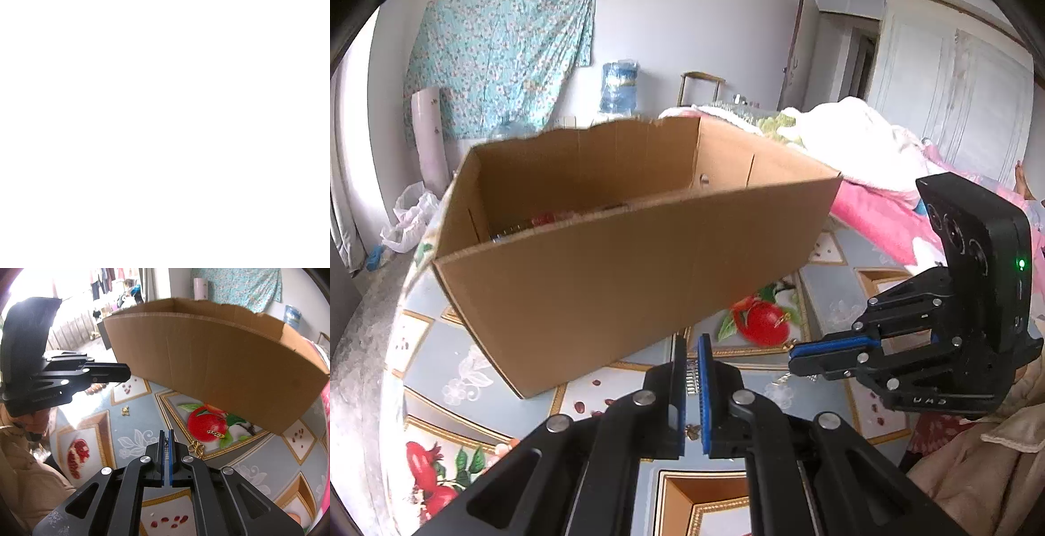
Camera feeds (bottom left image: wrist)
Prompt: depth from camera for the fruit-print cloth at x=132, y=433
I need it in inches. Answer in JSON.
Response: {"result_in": 6.0}

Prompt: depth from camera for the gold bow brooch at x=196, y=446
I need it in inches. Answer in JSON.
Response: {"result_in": 5.3}

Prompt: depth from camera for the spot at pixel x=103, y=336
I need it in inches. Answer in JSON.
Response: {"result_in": 46.0}

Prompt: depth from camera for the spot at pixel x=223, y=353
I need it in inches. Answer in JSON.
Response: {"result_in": 3.9}

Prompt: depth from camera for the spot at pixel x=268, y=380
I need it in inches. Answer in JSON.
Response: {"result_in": 3.5}

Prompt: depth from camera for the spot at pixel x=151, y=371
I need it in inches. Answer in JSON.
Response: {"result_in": 7.2}

